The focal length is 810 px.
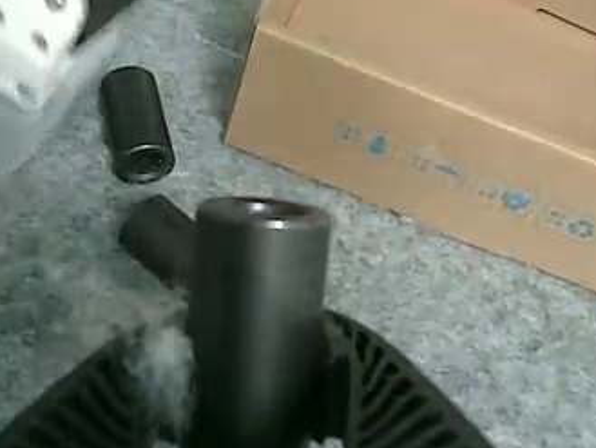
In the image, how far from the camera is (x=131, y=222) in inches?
8.77

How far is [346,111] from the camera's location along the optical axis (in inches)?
9.34

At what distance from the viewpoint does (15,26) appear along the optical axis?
0.546 feet

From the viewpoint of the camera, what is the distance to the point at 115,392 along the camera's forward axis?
106 millimetres

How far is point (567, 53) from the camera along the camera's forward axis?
0.35 meters

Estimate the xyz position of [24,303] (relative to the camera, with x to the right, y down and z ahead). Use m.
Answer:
(-0.070, 0.020, 0.211)

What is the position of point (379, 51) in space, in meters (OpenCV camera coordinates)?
(0.032, -0.067, 0.313)

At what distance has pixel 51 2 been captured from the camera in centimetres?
16.6

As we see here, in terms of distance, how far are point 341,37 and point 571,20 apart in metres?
0.11

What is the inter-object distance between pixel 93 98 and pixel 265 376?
17.3 cm

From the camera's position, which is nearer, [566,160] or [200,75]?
[566,160]

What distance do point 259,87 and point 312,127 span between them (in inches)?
0.79

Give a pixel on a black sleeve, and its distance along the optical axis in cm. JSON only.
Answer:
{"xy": [256, 327], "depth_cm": 10.8}

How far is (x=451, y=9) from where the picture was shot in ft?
1.13

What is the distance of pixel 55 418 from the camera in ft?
0.32

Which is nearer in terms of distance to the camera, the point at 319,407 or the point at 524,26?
the point at 319,407

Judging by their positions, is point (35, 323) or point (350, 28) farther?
point (350, 28)

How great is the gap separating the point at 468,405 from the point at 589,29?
20.2cm
